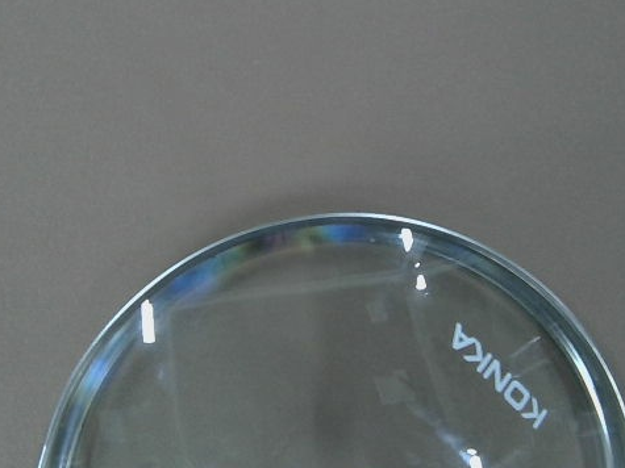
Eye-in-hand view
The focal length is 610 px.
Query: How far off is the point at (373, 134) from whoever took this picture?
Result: 0.19 m
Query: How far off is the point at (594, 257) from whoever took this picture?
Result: 0.19 m
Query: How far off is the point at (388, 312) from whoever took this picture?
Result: 0.19 m
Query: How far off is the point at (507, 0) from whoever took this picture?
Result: 0.19 m
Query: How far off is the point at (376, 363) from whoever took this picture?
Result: 0.19 m
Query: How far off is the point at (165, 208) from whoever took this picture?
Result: 0.18 m
